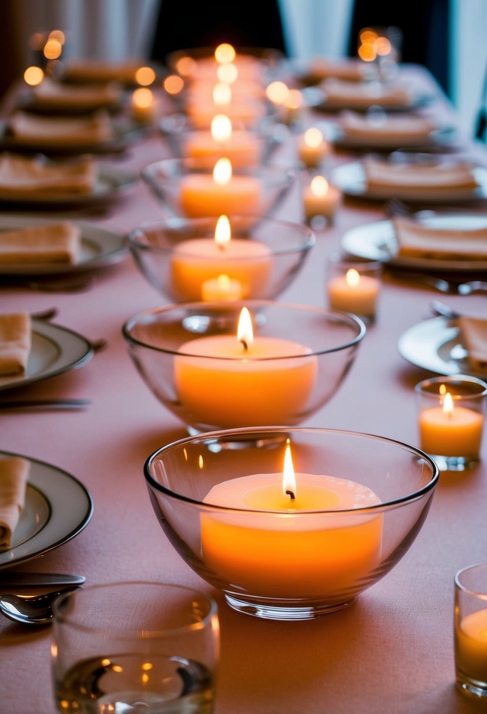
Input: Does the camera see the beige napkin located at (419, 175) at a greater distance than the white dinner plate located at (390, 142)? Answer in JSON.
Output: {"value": false}
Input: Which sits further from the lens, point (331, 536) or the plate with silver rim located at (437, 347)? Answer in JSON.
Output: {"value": "plate with silver rim located at (437, 347)"}
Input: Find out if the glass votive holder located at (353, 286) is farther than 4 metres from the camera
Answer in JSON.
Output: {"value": false}
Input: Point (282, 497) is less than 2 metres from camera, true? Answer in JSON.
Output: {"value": true}
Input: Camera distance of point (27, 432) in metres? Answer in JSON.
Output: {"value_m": 1.34}
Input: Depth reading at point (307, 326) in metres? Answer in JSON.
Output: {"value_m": 1.42}
